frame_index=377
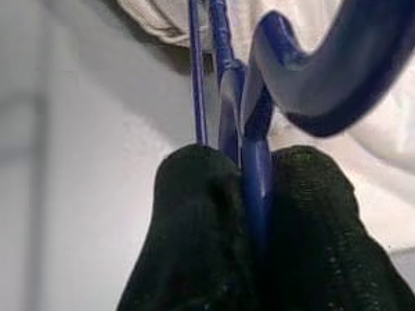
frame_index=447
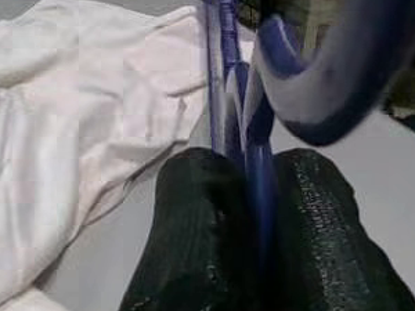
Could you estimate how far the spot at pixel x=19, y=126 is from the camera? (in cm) 37.7 cm
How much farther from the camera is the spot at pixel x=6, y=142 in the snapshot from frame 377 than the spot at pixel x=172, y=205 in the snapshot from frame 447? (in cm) 17.5 cm
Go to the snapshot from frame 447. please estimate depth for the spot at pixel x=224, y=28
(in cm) 12.7 cm
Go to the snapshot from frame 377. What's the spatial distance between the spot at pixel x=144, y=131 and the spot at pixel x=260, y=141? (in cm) 21.2 cm
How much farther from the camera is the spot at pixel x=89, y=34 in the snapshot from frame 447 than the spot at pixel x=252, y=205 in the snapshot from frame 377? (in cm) 54.4 cm
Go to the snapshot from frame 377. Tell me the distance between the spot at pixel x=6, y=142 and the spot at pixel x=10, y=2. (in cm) 9.2 cm
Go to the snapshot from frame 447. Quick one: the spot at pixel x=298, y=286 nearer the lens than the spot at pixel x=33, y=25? yep
